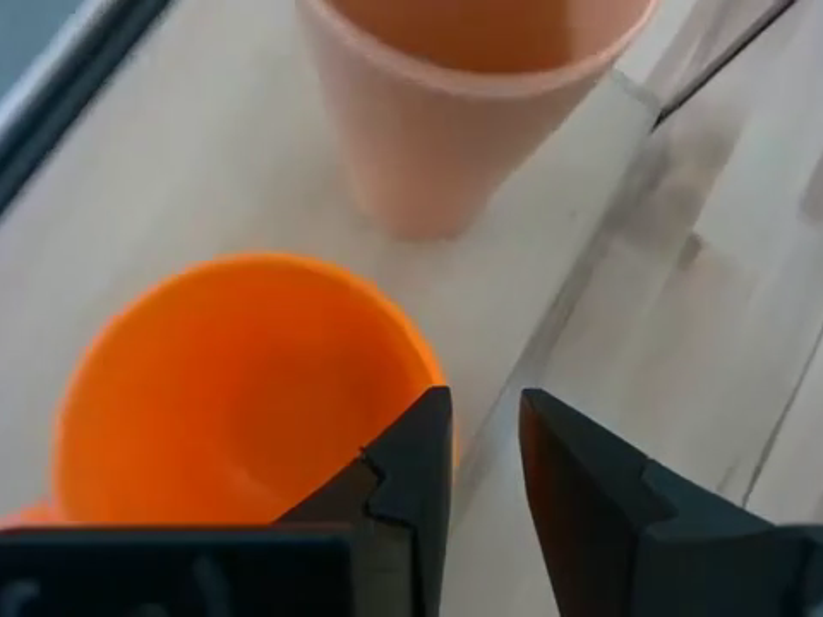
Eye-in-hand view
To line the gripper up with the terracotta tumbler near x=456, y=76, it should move 0.7 cm left and 6.1 cm up.
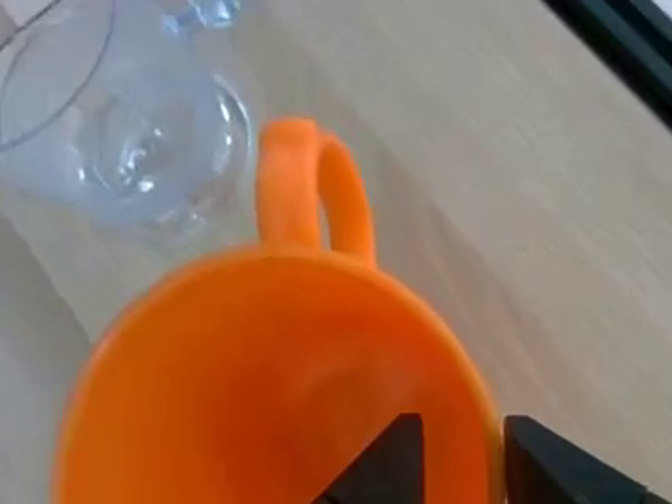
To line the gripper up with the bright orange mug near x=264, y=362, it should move 4.4 cm left and 0.3 cm up.
